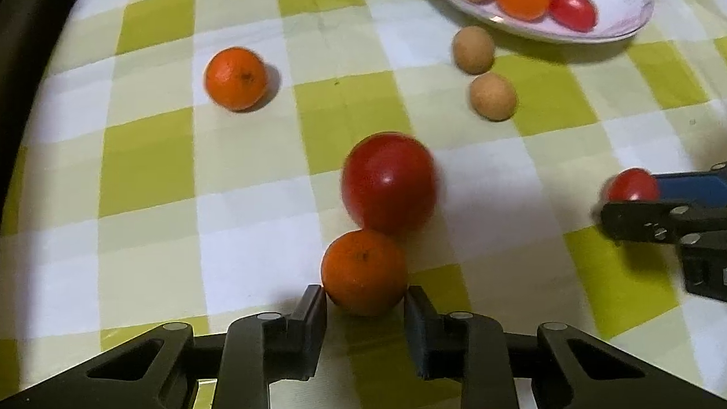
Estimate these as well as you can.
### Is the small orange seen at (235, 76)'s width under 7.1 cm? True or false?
True

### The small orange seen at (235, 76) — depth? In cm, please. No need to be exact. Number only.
20

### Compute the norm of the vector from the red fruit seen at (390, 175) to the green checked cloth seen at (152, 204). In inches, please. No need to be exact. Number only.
5

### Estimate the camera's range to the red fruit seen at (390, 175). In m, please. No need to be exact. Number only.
0.16

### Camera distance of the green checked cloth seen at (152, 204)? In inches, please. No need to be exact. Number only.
8

